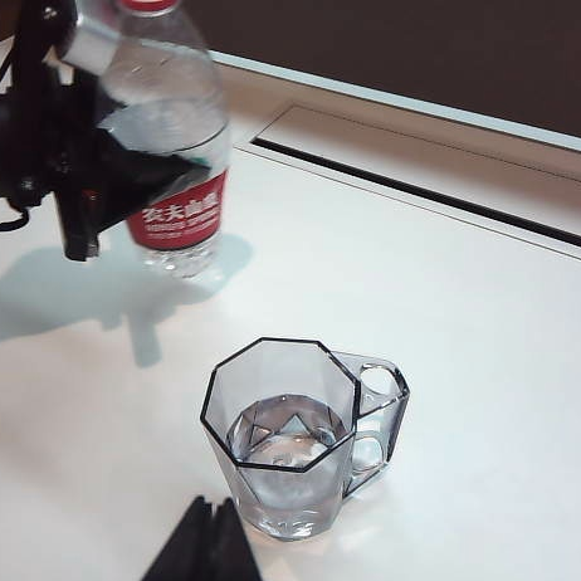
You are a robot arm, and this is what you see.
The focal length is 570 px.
Query: Plotting raw top-origin pixel (x, y) centers on a standard y-up chart, which point sits nearer the chart's bottom, the bottle at (160, 106) or the mug?
A: the mug B: the bottle
Result: B: the bottle
Query: To tow the bottle at (160, 106) over to the mug, which way should the robot drag it, right or left?
A: left B: right
Result: B: right
Query: Which side of centre, right or left, is the only one the bottle at (160, 106) is present in?
A: right B: left
Result: B: left
